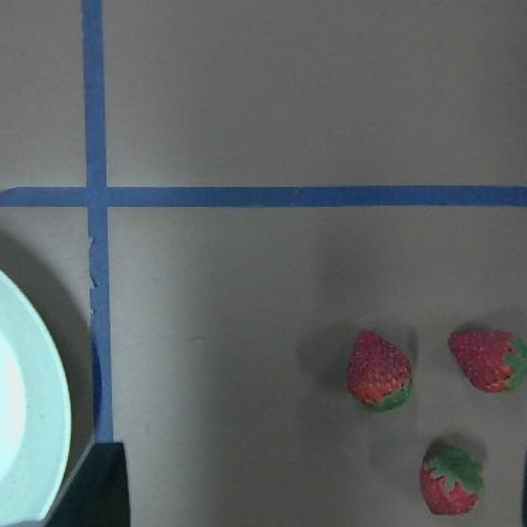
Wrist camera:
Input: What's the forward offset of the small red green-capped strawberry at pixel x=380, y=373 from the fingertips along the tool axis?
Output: 0.153 m
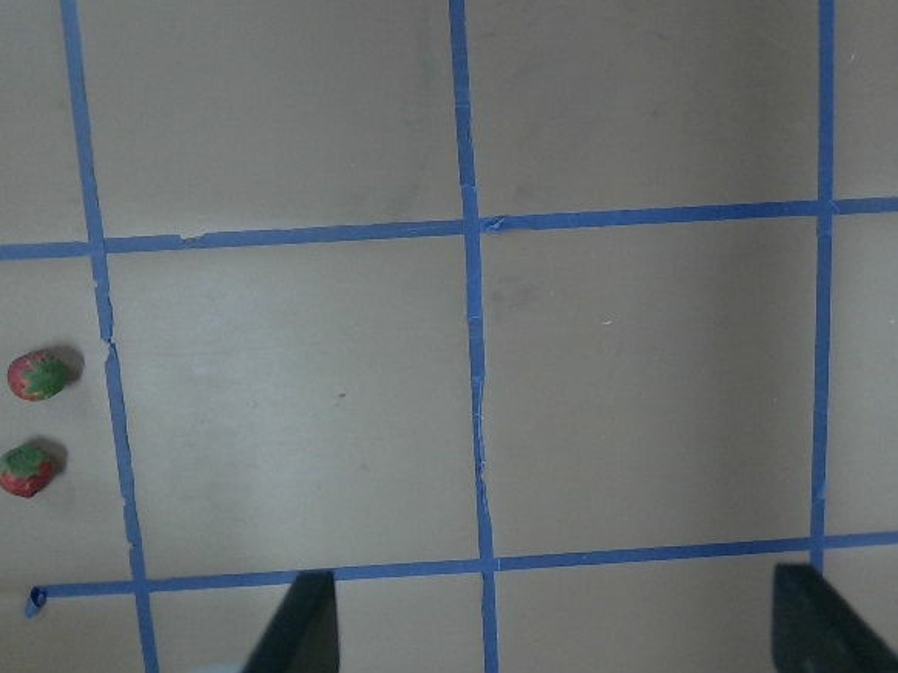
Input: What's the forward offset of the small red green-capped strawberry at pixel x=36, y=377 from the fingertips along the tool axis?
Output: 0.287 m
